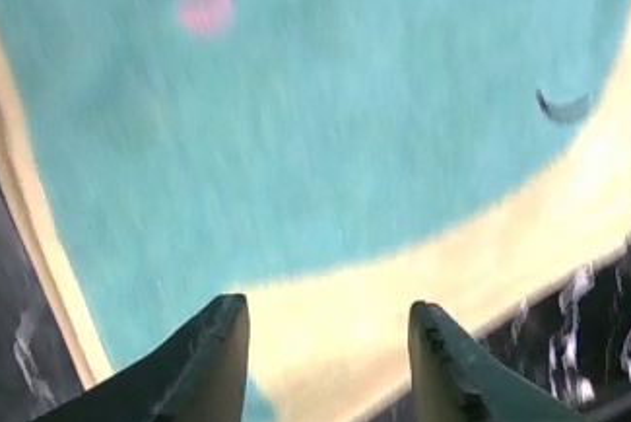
With respect to the gripper tips, the lateral displacement of the towel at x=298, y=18 is 0.4 inches to the left.
